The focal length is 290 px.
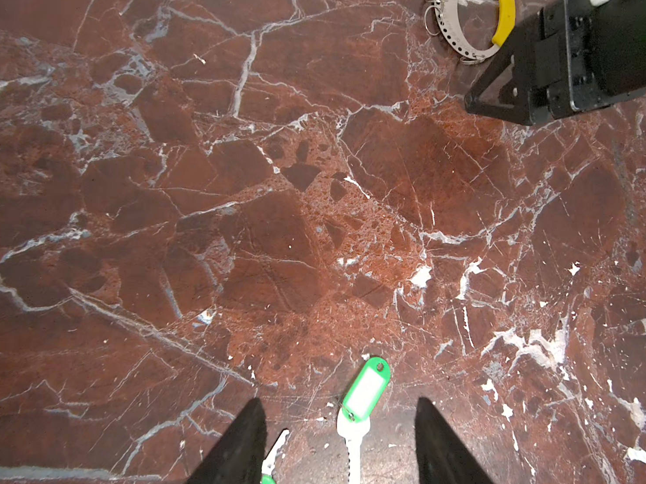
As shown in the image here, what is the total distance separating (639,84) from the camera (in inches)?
6.67

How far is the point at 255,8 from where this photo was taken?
279mm

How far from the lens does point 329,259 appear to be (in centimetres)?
24.1

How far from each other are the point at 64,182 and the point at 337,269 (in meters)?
0.21

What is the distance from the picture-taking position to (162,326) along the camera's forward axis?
0.22 metres

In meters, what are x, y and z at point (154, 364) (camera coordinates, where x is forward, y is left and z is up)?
(0.211, 0.116, -0.080)

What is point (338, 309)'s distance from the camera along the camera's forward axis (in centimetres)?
23.3

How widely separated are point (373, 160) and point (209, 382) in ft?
0.69

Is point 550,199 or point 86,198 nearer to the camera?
point 86,198

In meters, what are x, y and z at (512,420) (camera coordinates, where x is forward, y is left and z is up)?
(0.232, -0.157, -0.138)

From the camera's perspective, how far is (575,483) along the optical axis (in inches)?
8.96

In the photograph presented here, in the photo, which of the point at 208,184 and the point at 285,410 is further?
the point at 208,184

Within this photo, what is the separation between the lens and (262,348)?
0.725 feet

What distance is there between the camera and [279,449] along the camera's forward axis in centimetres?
20.8

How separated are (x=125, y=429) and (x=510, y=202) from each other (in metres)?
0.35

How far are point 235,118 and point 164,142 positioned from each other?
0.06m

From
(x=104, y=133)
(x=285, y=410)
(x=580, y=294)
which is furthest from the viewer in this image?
(x=580, y=294)

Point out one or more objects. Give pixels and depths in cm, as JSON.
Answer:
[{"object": "yellow curved sleeve", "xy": [506, 14], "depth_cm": 31.5}]
